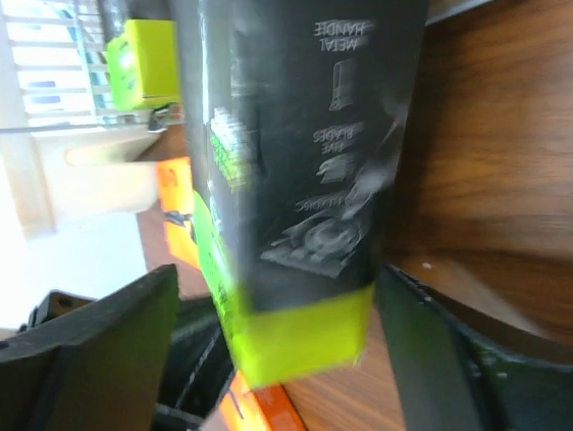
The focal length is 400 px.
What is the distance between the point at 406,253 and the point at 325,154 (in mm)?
82

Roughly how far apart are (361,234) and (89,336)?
81 millimetres

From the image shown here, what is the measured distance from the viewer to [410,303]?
0.361 ft

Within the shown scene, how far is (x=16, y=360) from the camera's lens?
0.059m

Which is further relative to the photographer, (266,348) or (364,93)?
(266,348)

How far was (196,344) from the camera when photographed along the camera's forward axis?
0.212 meters

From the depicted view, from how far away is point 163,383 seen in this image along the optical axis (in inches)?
8.16

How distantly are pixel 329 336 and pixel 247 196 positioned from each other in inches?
2.52

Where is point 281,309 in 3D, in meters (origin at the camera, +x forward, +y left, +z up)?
(0.133, 0.002, -0.031)

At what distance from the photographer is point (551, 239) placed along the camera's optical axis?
0.400 feet

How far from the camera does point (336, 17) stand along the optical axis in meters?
0.095

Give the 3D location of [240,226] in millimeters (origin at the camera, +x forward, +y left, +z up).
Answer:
(116, 13, -3)

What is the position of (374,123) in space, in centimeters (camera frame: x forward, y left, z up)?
(11.0, -2.4, 2.5)

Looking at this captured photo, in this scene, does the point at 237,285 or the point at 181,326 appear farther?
the point at 181,326

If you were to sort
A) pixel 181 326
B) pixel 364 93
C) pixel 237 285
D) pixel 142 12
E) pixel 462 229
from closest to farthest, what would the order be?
1. pixel 364 93
2. pixel 237 285
3. pixel 462 229
4. pixel 181 326
5. pixel 142 12

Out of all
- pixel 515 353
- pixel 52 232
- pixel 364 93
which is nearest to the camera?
pixel 515 353

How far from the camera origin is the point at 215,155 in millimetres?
125

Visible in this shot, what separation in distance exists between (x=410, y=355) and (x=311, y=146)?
63 mm

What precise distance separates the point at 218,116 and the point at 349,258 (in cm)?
6.0

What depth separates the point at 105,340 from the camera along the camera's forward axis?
86 mm

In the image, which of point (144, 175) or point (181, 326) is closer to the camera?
point (181, 326)

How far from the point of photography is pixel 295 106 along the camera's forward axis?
4.03 inches
